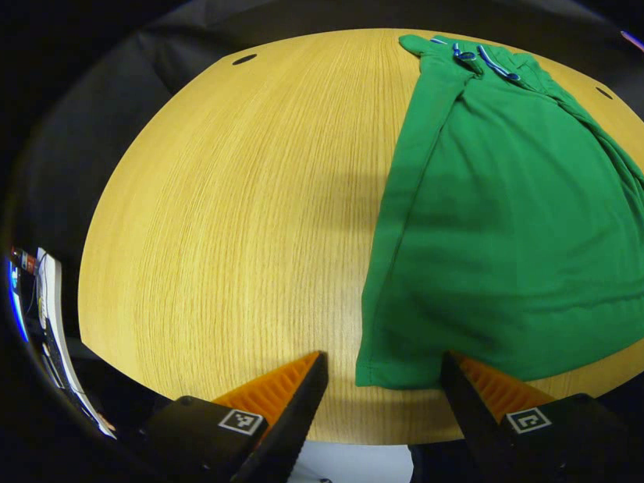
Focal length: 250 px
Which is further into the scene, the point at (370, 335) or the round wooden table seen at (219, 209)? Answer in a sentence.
I'd go with the round wooden table seen at (219, 209).

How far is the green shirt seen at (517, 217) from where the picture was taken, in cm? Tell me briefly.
Estimated at 13.2 centimeters.

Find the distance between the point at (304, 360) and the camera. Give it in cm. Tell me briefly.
Roughly 13.1 centimeters.

